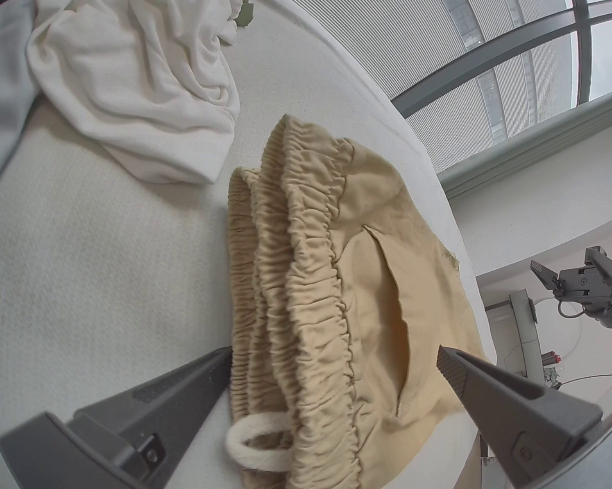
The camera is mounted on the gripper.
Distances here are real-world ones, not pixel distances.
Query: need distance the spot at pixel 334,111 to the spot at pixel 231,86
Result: 0.172 metres.
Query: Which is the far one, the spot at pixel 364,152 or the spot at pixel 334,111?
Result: The spot at pixel 334,111.
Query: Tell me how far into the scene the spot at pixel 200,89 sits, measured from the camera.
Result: 0.096 metres.
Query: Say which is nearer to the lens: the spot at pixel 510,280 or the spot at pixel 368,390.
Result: The spot at pixel 368,390.
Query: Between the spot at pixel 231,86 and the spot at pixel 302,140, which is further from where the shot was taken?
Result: The spot at pixel 231,86.
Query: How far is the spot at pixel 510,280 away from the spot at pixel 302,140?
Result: 2.640 metres.
